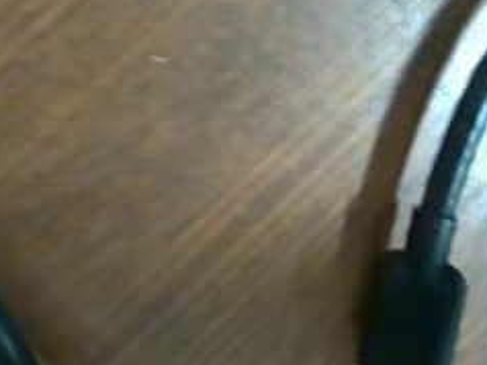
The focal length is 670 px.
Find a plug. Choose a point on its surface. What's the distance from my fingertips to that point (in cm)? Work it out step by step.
Where the fingertips would meet: at (281, 333), depth ≈ 9.5 cm
Plug: at (416, 294), depth ≈ 11.0 cm
Forward = object depth − fingertip depth = 11.0 − 9.5 = 1.5 cm
Right of the fingertips ≈ 2.2 cm
Down from the fingertips ≈ -0.1 cm
Distance = √(forward² + right² + down²) = √(1.5² + 2.2² + (-0.1)²) = 2.7 cm
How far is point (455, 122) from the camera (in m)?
0.113
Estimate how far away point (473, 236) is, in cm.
12.3
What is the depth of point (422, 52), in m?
0.117
